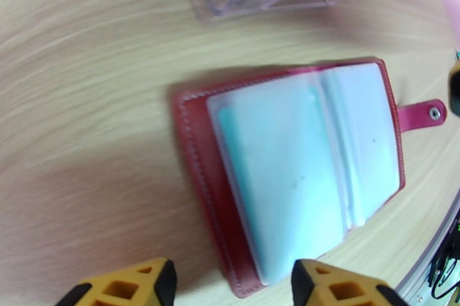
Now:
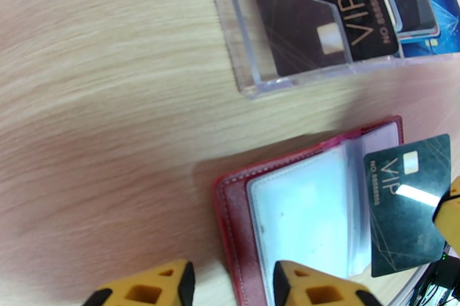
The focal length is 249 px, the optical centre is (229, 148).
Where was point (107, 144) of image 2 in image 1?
[80, 75]
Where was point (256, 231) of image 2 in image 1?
[225, 153]
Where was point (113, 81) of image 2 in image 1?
[89, 26]
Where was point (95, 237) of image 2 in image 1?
[65, 165]
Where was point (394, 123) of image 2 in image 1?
[376, 65]
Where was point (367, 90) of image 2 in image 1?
[339, 31]
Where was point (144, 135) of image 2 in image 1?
[113, 65]
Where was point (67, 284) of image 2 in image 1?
[39, 222]
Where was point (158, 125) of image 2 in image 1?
[125, 56]
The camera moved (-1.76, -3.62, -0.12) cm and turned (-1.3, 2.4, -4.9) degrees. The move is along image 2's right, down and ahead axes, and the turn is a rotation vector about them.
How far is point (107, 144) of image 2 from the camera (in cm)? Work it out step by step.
In image 1: (80, 75)
Lens distortion: too large to triangulate
Depth by eye ≈ 8.3 cm
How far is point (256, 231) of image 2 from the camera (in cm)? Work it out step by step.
In image 1: (225, 153)
Lens distortion: small
Corrected for the turn = (225, 153) rotated by (1.3, -2.4, 4.9) degrees = (214, 147)
Shift in y = 147 − 231 = -84 px
Pixels from centre = 147 − 148 = -1 px
Depth = (focal length × move down − pixels from centre × move ahead) ÷ shift = (249 × (-3.62) − (-1) × (-0.12)) ÷ (-84) = (-901.38 − 0.12) ÷ (-84) = -901.5 ÷ (-84) = 10.7 cm
